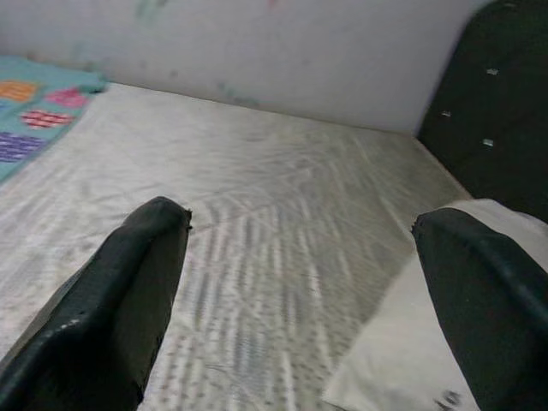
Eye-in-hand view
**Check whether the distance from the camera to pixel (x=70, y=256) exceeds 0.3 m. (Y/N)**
Y

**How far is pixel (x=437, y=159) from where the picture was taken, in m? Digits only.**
1.256

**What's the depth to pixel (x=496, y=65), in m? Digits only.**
1.045

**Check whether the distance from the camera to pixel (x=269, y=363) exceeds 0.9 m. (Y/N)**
N

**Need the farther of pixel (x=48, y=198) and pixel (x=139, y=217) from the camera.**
pixel (x=48, y=198)

